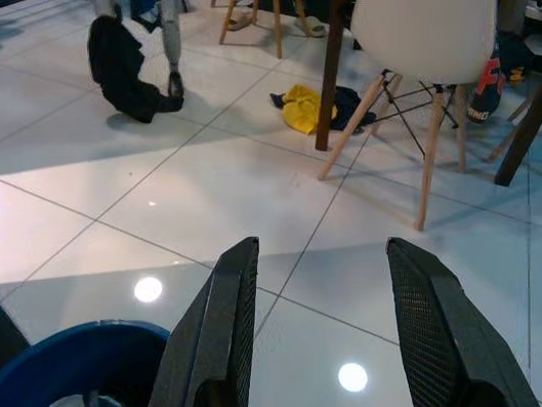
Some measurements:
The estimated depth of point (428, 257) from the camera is 93 mm.
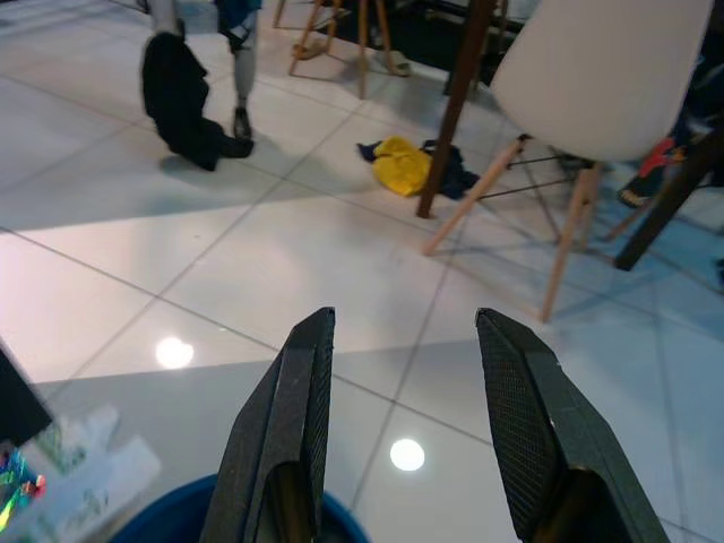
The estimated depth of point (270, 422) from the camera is 74 mm.
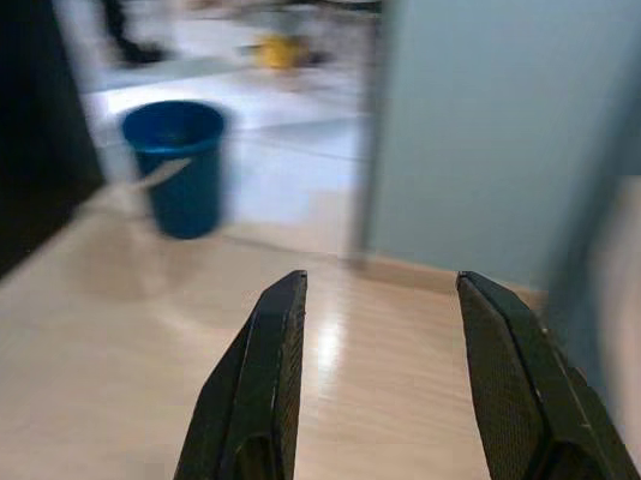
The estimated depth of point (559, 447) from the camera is 65 mm.
